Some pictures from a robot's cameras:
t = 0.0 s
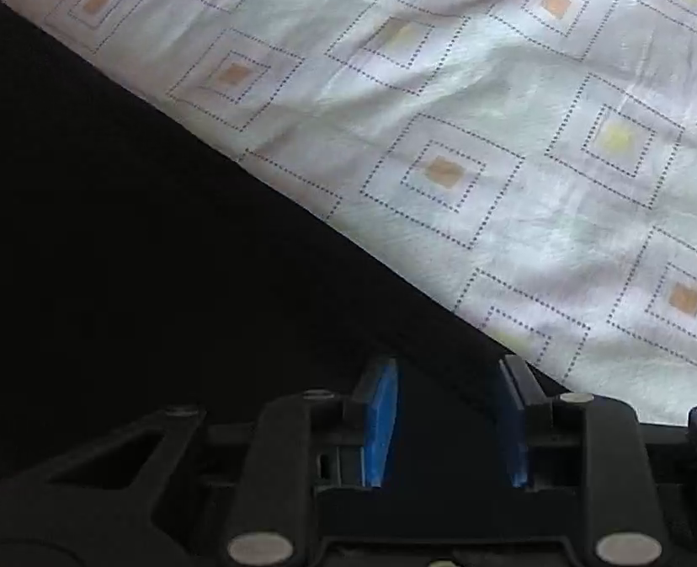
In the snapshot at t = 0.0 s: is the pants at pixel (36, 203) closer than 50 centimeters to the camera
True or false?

True

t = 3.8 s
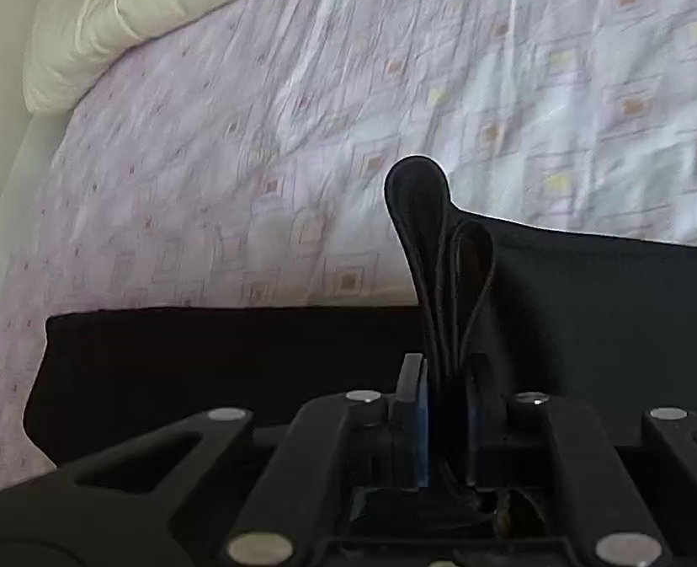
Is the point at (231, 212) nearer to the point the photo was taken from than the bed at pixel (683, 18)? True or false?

False

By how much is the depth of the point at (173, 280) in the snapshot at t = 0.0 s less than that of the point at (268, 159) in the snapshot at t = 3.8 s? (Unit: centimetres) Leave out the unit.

28.6

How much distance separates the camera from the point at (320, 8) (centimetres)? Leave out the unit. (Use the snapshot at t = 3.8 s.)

53.4

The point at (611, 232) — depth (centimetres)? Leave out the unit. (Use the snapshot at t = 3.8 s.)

28.0

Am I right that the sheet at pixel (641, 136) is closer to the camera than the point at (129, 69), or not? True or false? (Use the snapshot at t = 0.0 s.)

True

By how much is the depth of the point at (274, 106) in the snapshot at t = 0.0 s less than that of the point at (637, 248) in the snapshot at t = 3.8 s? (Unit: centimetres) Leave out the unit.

5.1

